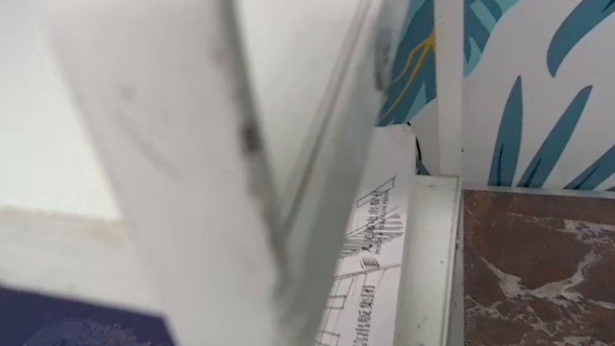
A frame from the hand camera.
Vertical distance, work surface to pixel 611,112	6.1 centimeters
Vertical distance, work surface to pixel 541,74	9.7 centimeters
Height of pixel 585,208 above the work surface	0.0 centimeters
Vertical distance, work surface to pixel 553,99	7.3 centimeters
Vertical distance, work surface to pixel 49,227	34.6 centimeters
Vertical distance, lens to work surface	38.3 centimeters
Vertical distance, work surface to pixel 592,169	0.0 centimeters
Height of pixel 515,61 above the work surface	10.9 centimeters
